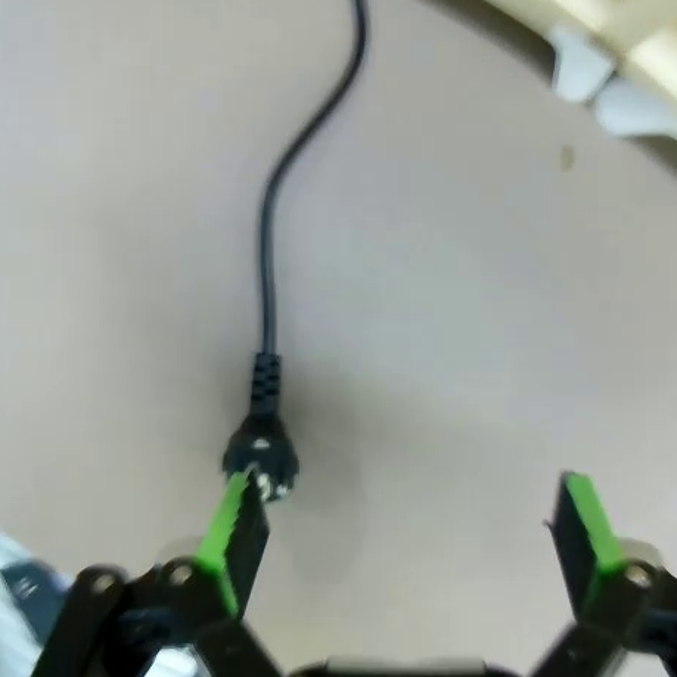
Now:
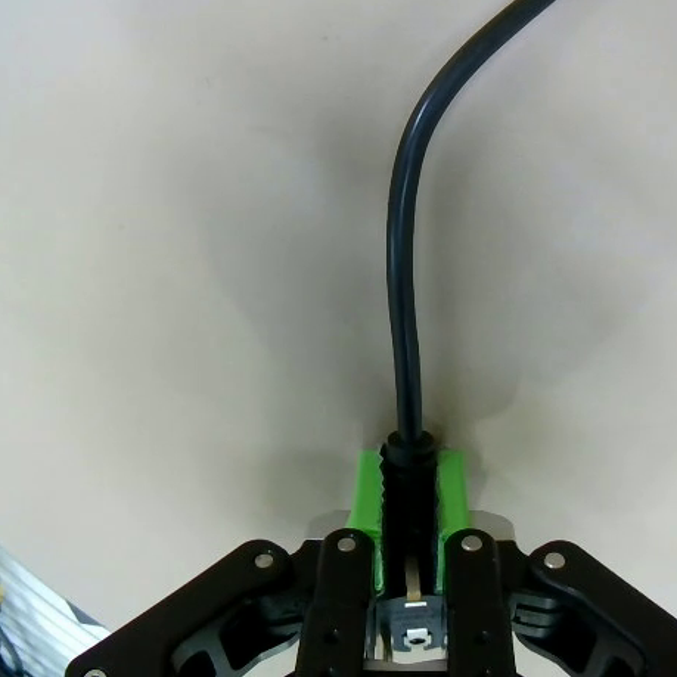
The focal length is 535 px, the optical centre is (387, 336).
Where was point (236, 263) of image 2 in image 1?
[171, 284]
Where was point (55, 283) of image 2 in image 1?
[64, 317]
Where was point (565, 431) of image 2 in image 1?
[367, 344]
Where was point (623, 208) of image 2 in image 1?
[363, 215]
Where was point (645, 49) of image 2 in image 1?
[359, 133]
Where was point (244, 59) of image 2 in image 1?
[163, 179]
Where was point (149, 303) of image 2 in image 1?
[124, 316]
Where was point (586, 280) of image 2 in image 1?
[353, 257]
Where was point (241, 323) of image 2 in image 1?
[177, 317]
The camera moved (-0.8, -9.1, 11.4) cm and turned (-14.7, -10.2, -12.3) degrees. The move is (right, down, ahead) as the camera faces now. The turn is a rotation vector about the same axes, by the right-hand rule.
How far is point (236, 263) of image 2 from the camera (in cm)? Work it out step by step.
Match in image 1: (171, 284)
Lens distortion: too large to triangulate
Depth by eye ≈ 14.2 cm
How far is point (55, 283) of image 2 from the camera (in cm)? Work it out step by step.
Match in image 1: (64, 317)
Lens distortion: too large to triangulate
Depth by eye ≈ 14.6 cm
